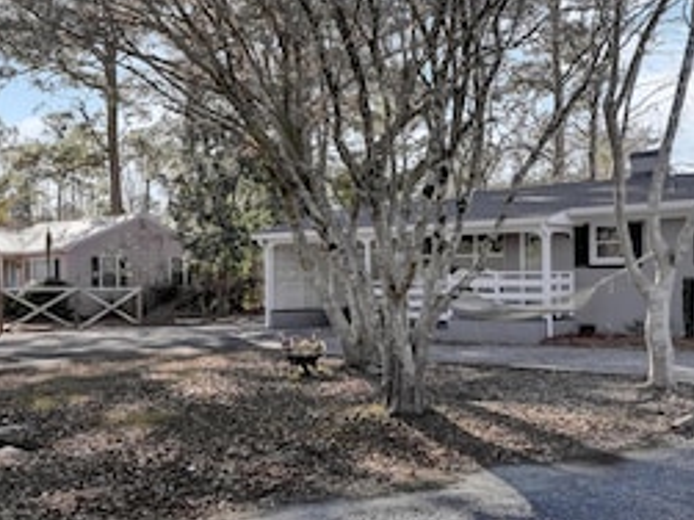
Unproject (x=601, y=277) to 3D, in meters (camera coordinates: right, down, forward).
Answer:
(4.96, 0.36, 16.46)

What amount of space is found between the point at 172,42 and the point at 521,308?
9443mm

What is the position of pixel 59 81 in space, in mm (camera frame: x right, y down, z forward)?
(-3587, -2220, 10886)

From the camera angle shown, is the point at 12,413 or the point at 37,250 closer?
the point at 12,413

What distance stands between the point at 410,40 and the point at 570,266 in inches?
400

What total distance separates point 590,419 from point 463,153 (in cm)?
307

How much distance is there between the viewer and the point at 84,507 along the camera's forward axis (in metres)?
5.16

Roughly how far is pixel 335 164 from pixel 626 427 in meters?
11.9

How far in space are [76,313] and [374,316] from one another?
16082mm

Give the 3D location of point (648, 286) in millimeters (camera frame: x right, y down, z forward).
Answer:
(3478, 310, 9736)

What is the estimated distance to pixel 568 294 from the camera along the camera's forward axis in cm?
1677

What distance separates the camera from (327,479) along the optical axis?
5844 mm

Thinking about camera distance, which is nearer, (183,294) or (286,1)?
(286,1)

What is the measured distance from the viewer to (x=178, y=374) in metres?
10.8

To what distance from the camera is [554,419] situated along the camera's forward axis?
7.74 meters

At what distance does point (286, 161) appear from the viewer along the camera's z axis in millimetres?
8351

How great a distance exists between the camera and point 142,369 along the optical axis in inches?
452

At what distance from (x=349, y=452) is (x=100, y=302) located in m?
18.6

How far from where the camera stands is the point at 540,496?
5.27 metres

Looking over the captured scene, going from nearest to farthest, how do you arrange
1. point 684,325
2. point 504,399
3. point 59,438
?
point 59,438 → point 504,399 → point 684,325

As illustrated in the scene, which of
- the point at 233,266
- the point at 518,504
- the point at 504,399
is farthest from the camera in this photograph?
the point at 233,266

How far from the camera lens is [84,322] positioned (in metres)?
23.1

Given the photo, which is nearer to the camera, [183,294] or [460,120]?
[460,120]
